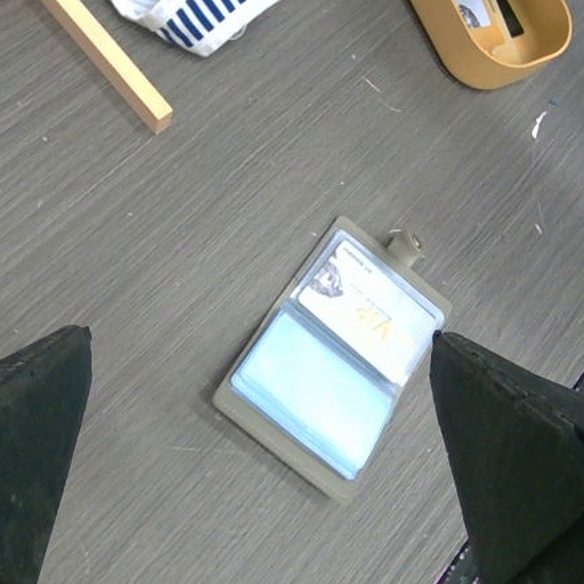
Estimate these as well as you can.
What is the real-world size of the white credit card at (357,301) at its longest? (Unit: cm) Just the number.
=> 9.2
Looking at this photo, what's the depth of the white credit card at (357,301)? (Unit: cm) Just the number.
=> 37.7
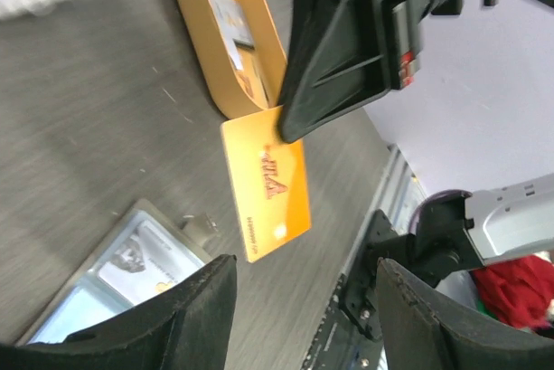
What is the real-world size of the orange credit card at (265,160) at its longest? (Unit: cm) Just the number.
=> 8.2
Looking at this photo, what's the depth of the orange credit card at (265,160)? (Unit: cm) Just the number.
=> 22.0
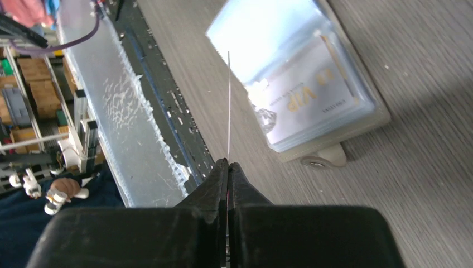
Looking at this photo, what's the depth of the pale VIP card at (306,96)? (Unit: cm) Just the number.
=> 18.3
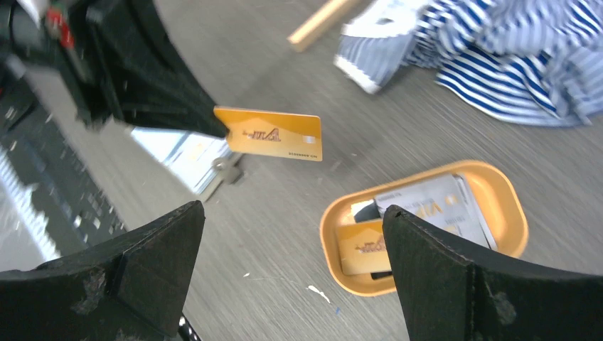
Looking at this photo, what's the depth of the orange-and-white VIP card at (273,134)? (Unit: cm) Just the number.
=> 24.1
